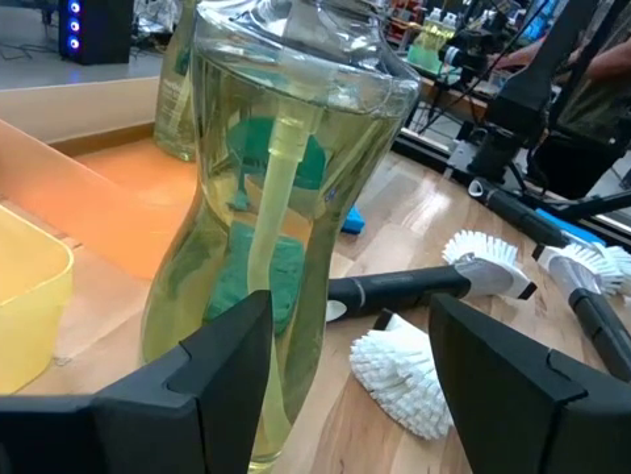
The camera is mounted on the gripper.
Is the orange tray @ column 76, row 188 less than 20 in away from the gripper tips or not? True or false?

true

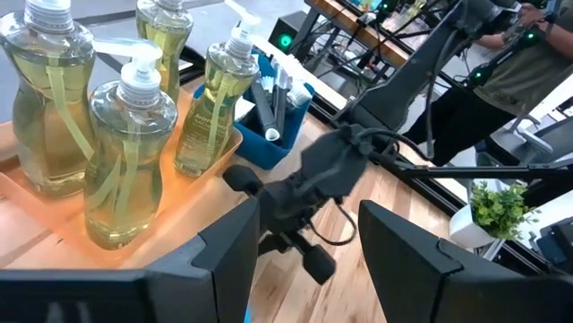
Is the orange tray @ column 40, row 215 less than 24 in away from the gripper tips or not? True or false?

true

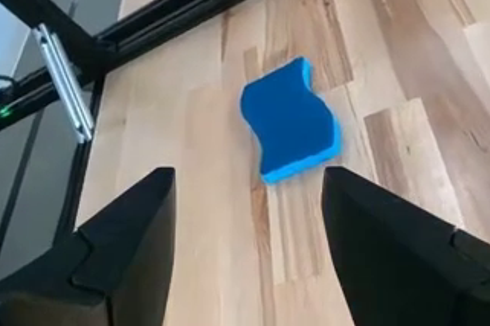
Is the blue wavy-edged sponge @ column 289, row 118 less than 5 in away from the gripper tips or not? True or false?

false

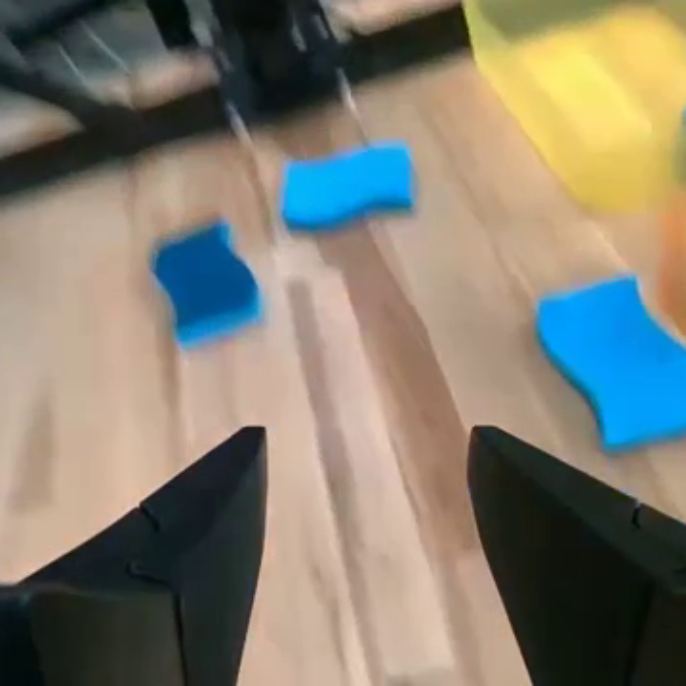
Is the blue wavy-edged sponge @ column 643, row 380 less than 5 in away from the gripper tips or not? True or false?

false

